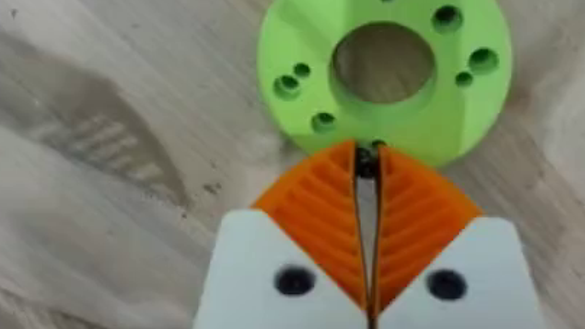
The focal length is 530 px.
Q: distance between the lime-green disc located at [384, 65] and the spot at [180, 309]? (in inches) Leave out the unit. 6.6
Which one's nearer, the spot at [265, 255] or the spot at [435, 123]? spot at [265, 255]
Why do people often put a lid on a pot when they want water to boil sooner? The lid traps heat and steam, so the water warms up faster.
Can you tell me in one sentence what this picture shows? A gripper with ribbed orange fingers on white mounts is closed at the edge of a lime-green disc with holes in it, lying on a wood-grain surface.
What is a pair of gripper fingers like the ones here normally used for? Grasping and holding objects
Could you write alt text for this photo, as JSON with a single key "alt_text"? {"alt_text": "Orange and white gripper fingers meeting at the edge of a bright green ring-shaped part on a wood-grain surface"}
Estimate depth: the lime-green disc located at [384, 65]. (in inches) Leave out the unit. 7.8
